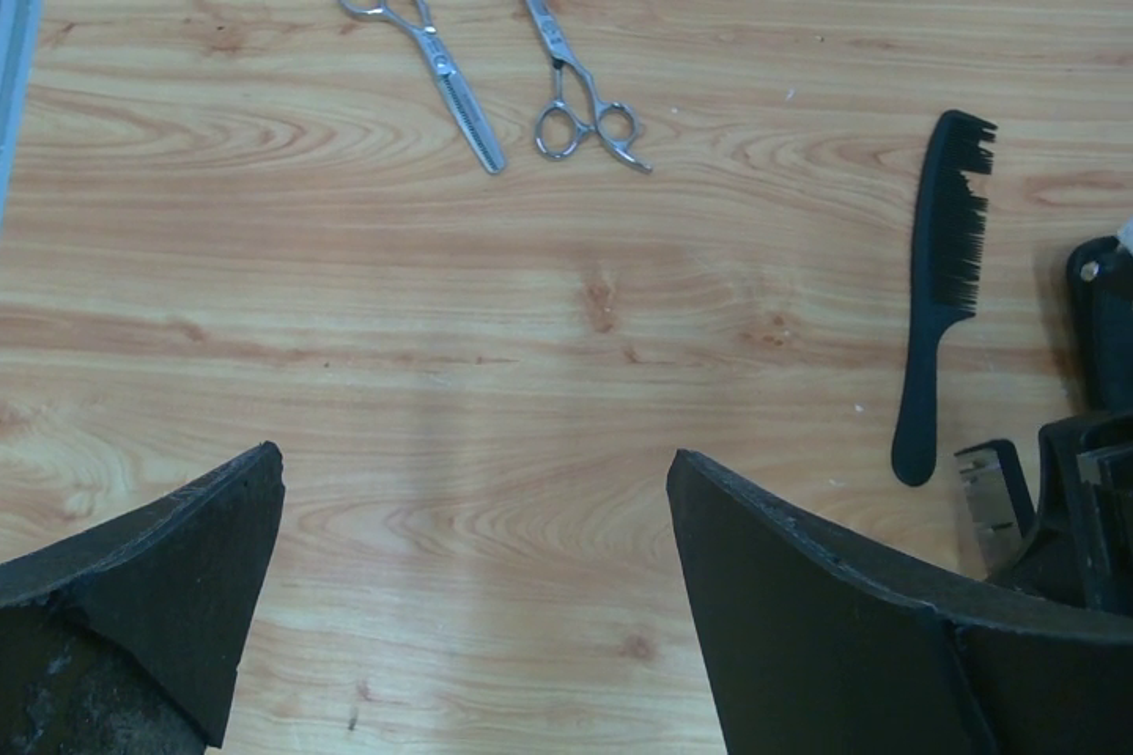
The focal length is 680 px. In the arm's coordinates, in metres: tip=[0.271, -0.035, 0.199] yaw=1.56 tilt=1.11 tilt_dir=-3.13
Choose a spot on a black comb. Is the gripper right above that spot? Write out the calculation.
Black comb: at (948, 216)
Going straight down, the gripper lands at: (487, 503)
Error right in the picture ≈ 0.241 m
Error up in the picture ≈ 0.150 m
Picture right, in the arm's axes = (cos(yaw), sin(yaw)) = (cos(1.56), sin(1.56)) = (0.011, 1.000)
Picture up, in the arm's axes = (-sin(yaw), cos(yaw)) = (-1.000, 0.011)
Move = error right · picture right + error up · picture up = 0.241 · (0.011, 1.000) + 0.150 · (-1.000, 0.011) = (-0.147, 0.243) m
New position = tip + move = (0.271, -0.035) + (-0.147, 0.243) = (0.124, 0.208) m
Distance to move = √((-0.147)² + 0.243²) = 0.284 m
Lined up (within 0.02 m)? 0.284 ≥ 0.02, so no
